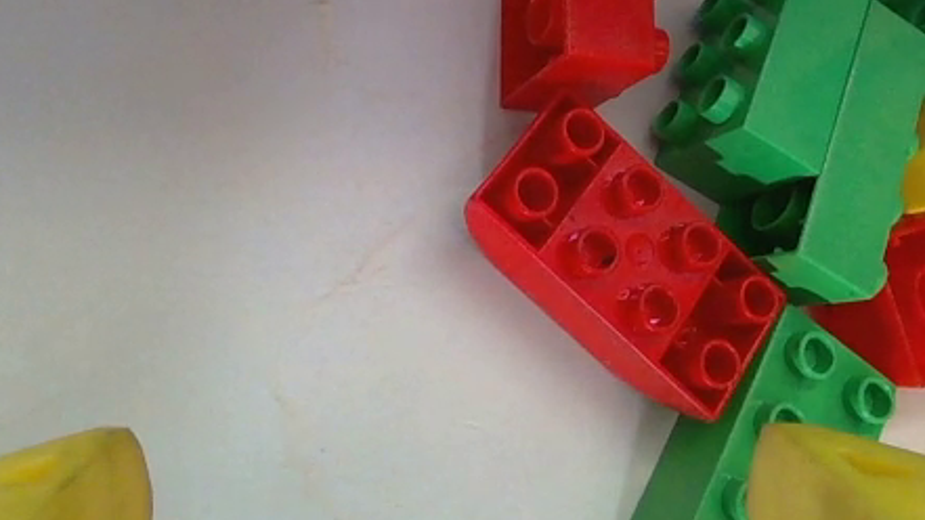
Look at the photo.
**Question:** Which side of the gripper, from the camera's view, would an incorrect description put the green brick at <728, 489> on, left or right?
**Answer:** left

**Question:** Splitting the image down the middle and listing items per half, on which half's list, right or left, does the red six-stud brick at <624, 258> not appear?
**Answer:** left

